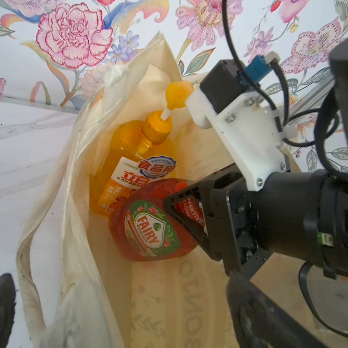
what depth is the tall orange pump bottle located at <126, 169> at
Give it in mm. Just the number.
292
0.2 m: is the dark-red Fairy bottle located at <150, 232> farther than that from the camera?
Yes.
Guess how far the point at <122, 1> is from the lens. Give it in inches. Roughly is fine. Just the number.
16
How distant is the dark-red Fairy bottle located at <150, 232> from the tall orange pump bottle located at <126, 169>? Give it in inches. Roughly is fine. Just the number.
3
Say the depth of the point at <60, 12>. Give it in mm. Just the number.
366
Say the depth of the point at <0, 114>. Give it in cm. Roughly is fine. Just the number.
39
